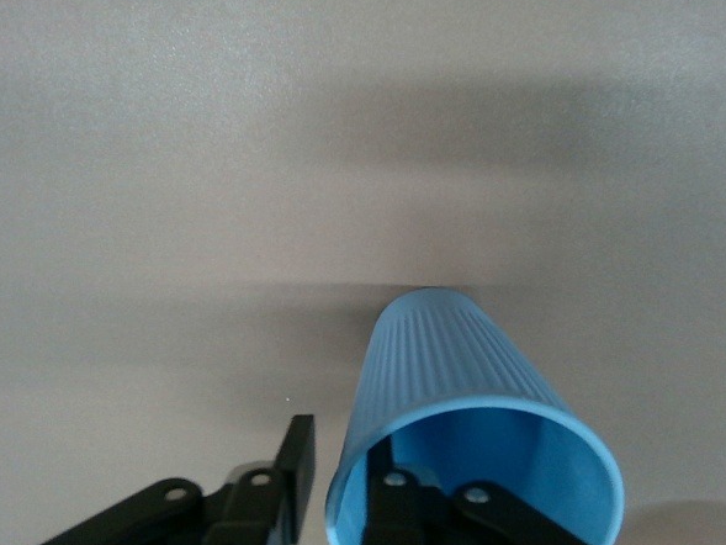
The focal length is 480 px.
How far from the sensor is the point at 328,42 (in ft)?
0.602

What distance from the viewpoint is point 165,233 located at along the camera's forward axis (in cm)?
21.0

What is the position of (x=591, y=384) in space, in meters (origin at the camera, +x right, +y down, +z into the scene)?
(0.114, 0.056, 0.235)

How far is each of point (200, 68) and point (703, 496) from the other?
13.12 inches

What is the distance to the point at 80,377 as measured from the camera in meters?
0.235

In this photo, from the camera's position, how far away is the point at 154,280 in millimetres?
217

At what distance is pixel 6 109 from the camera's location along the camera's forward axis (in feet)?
0.632

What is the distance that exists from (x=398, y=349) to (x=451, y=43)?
118mm

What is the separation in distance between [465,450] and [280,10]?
190mm

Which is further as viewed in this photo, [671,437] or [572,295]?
[671,437]

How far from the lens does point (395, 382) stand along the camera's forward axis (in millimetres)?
136

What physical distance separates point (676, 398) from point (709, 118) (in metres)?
0.136

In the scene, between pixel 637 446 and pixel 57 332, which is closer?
pixel 57 332

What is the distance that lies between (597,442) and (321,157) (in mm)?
143

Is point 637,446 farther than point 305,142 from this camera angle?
Yes

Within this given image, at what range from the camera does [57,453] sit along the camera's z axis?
0.252 m

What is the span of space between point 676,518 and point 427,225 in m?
0.228

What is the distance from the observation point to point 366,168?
200 millimetres

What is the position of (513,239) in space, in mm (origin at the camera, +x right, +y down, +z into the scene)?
(66, -14, 210)

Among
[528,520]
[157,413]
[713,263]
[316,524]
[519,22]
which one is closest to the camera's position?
[528,520]

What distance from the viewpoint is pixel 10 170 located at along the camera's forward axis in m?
0.201

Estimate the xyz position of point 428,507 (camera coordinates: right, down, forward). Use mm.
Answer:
(16, 56, 112)

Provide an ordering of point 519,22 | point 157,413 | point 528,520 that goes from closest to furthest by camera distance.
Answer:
point 528,520 → point 519,22 → point 157,413
